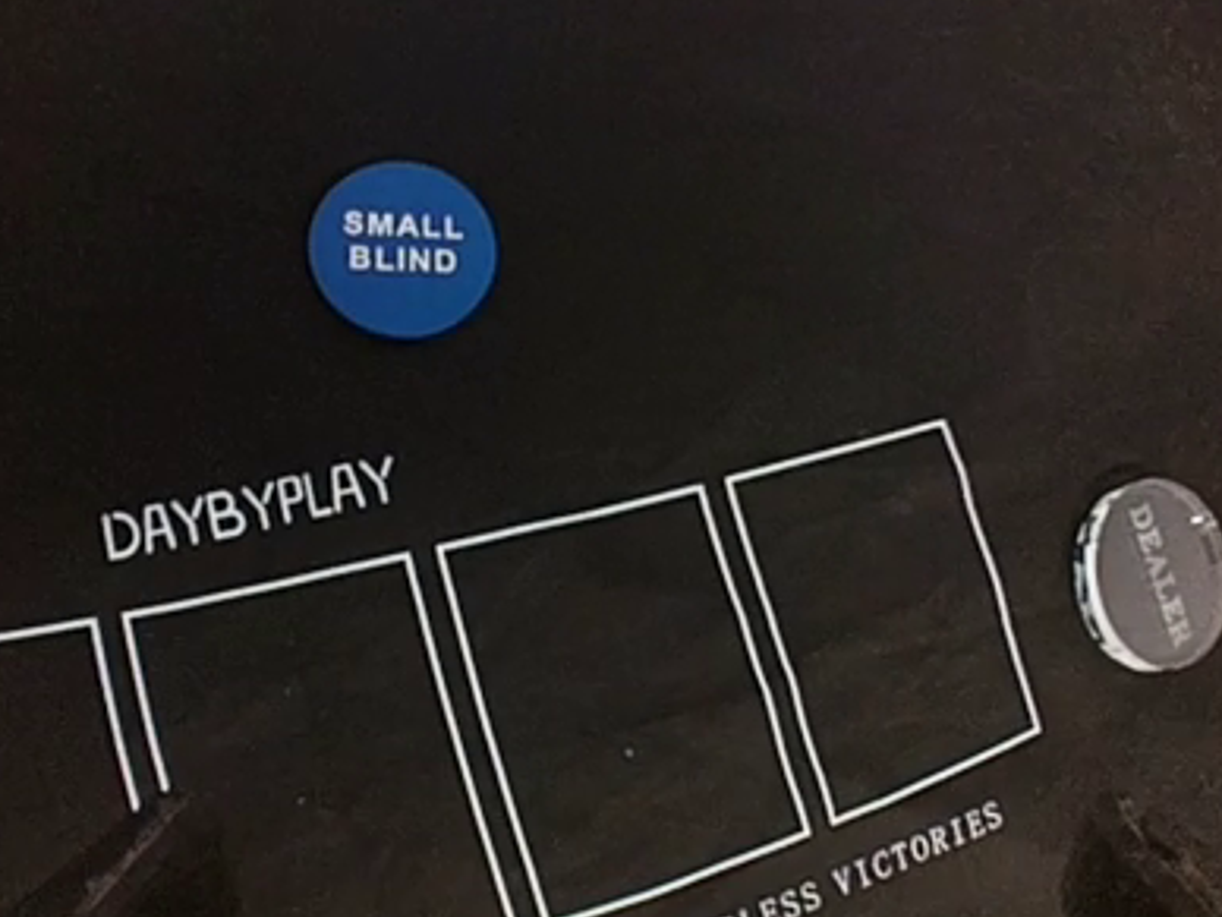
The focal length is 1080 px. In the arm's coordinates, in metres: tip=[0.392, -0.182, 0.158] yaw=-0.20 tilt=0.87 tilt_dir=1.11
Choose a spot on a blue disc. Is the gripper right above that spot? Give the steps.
Blue disc: pixel (401, 241)
Where the gripper would land: (456, 781)
Offset right in the picture ≈ -0.022 m
Offset up in the picture ≈ 0.132 m
Picture right, in the arm's axes = (cos(yaw), sin(yaw)) = (cos(-0.20), sin(-0.20)) = (0.980, -0.199)
Picture up, in the arm's axes = (-sin(yaw), cos(yaw)) = (0.199, 0.980)
Move = offset right × picture right + offset up × picture up = -0.022 × (0.980, -0.199) + 0.132 × (0.199, 0.980) = (0.005, 0.134) m
Goal = tip + move = (0.392, -0.182) + (0.005, 0.134) = (0.397, -0.048) m
Length of the move = √(0.005² + 0.134²) = 0.134 m
Lined up (within 0.02 m)? 0.134 ≥ 0.02, so no
